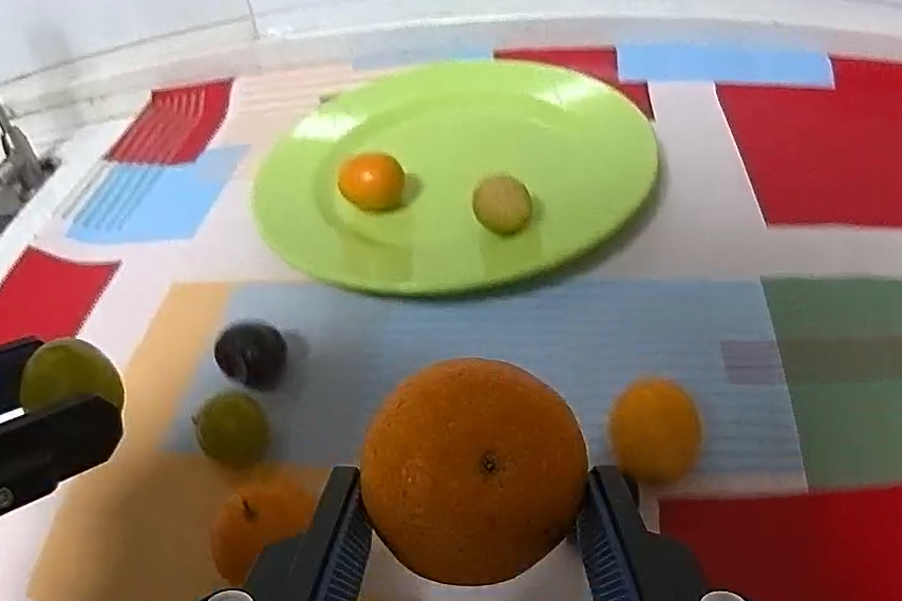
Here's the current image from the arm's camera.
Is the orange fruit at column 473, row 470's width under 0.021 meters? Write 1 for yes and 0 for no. 0
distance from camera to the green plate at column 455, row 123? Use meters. about 0.38 meters
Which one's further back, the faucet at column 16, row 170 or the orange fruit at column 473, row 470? the faucet
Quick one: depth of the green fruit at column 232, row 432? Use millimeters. about 225 millimeters
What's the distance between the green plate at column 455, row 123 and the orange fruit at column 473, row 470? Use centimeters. about 32 centimeters
